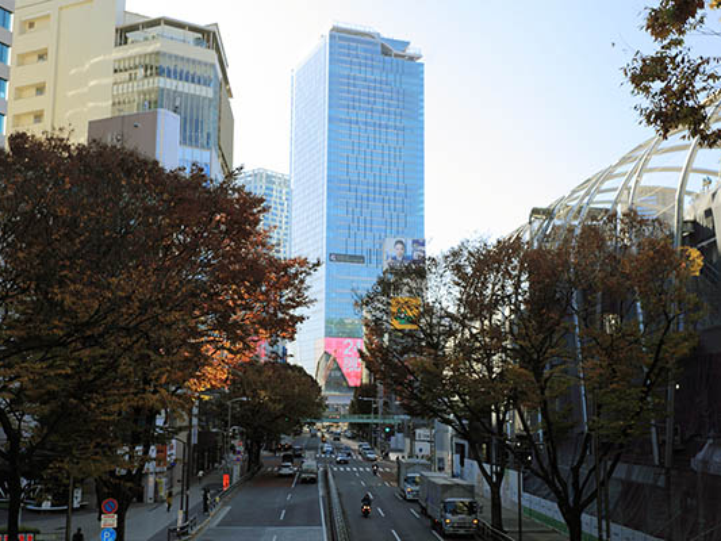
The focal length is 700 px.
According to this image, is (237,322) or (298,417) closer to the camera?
(237,322)

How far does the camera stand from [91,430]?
58.9 feet

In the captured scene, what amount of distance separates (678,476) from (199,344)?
18.9 metres

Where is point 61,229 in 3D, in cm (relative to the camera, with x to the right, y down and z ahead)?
(-690, -95, 1633)

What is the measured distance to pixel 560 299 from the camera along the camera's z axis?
26.1 metres

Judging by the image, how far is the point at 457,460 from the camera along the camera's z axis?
61.6m

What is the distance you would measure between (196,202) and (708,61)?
1337 centimetres

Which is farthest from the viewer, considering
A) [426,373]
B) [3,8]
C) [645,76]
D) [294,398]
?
[294,398]

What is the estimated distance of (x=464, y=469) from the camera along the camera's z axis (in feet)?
192

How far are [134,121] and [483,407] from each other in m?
34.4

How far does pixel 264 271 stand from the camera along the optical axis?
67.3 ft

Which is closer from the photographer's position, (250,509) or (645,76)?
(645,76)

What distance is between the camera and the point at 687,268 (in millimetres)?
22893

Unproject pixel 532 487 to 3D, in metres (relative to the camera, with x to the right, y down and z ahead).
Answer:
(10.64, 13.44, 43.50)

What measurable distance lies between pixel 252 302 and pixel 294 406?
52515 mm

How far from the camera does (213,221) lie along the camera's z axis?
19.6 m

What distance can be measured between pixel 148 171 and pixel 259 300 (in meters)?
4.88

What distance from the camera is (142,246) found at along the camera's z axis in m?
17.5

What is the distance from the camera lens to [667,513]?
27.2 meters

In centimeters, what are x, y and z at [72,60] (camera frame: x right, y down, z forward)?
(-3125, -2281, 7665)

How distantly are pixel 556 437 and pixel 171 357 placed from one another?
23956 millimetres

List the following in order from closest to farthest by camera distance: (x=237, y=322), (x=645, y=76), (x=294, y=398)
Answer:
(x=645, y=76), (x=237, y=322), (x=294, y=398)

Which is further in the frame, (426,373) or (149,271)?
(426,373)
